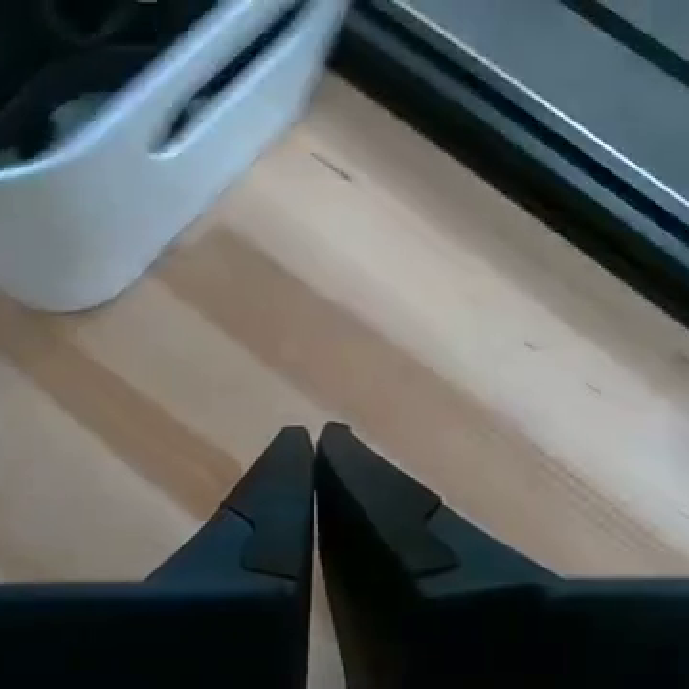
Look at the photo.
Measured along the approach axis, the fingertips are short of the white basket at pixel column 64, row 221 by 0.022 m.
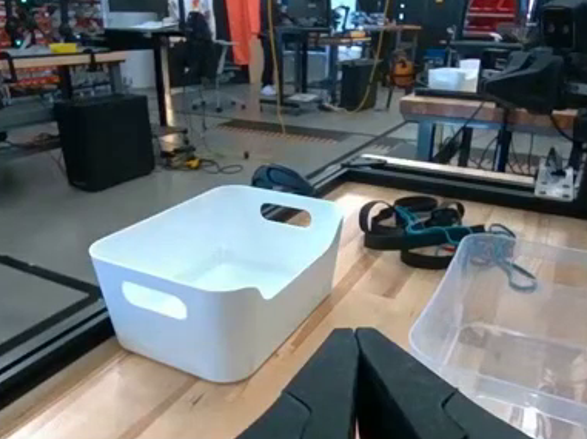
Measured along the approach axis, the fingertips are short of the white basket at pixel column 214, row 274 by 0.364 m.
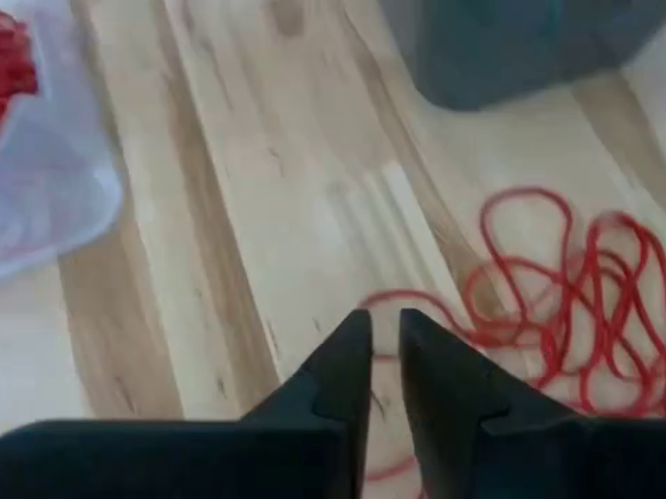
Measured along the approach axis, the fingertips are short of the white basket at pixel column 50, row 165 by 0.082 m.
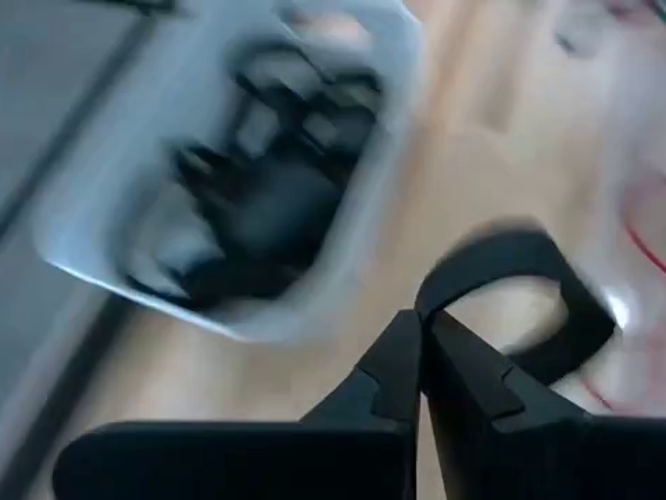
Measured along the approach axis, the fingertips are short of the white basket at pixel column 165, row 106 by 0.180 m.
